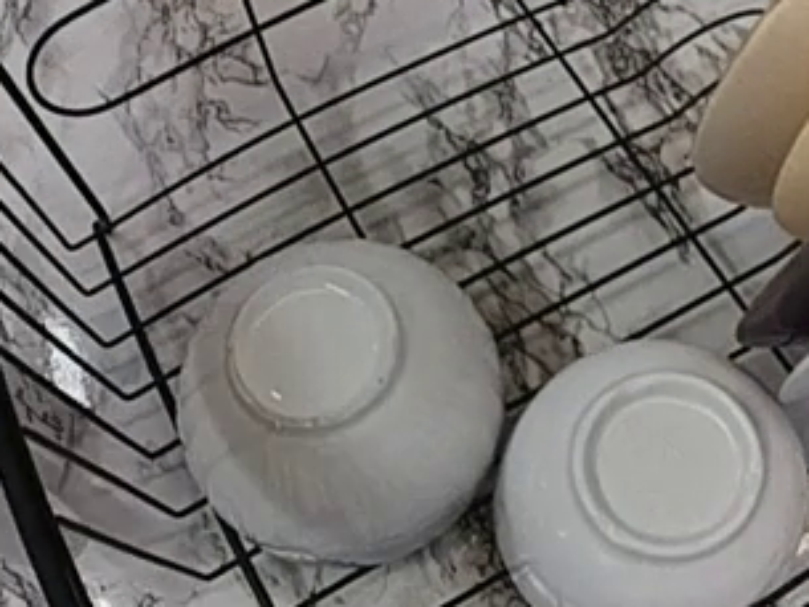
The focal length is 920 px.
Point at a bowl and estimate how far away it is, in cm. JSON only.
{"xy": [340, 393], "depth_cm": 26.8}
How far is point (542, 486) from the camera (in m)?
0.282
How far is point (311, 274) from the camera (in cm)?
28.1
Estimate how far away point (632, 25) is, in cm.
43.0
